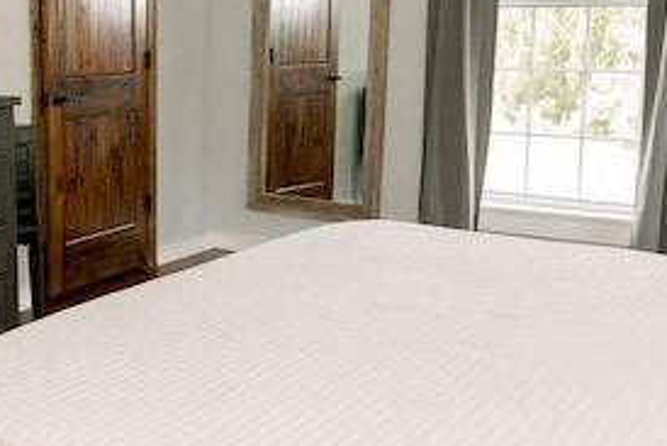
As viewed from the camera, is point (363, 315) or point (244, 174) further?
point (244, 174)

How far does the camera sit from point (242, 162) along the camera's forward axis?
566cm

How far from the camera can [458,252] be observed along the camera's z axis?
284cm

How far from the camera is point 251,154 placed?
5.60 metres

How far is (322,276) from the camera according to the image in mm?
2500

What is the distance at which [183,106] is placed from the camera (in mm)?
5500

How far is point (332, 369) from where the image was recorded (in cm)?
182

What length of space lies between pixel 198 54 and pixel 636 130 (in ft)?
7.54

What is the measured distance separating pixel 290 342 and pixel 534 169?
129 inches

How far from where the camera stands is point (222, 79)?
18.4 feet

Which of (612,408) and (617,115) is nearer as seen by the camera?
(612,408)

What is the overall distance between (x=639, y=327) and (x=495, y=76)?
2905mm

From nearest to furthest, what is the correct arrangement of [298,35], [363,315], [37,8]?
[363,315], [37,8], [298,35]

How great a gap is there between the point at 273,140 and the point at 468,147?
3.88 feet

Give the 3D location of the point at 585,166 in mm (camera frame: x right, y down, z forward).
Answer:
(1157, -269, 4923)

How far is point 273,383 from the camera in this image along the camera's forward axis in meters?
1.73

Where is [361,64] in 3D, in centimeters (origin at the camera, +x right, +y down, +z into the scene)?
(14, -82, 521)

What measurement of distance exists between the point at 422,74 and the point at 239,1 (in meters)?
1.16

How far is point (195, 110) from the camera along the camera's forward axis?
220 inches

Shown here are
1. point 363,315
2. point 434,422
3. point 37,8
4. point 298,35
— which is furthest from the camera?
point 298,35

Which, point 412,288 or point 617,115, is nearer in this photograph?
point 412,288

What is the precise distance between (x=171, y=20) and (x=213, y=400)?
156 inches

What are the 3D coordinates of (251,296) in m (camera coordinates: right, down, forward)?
(-0.19, 0.17, 2.28)
